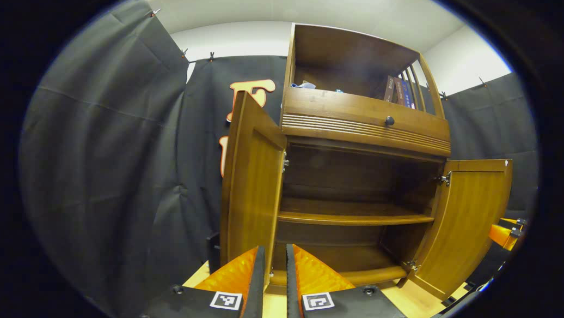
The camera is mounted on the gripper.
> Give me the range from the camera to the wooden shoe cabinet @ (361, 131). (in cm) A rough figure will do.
From the viewpoint of this photo, the wooden shoe cabinet @ (361, 131) is 41 centimeters away.
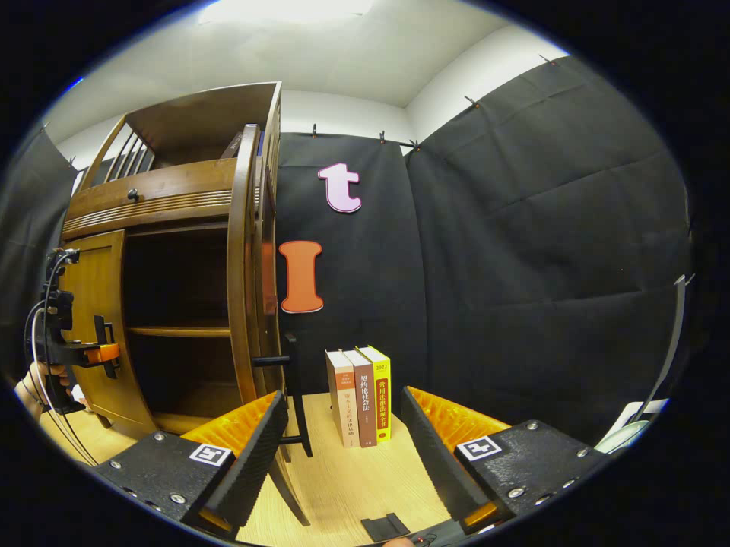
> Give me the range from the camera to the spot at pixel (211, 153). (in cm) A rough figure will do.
From the viewpoint of this photo, the spot at pixel (211, 153) is 73 centimeters away.
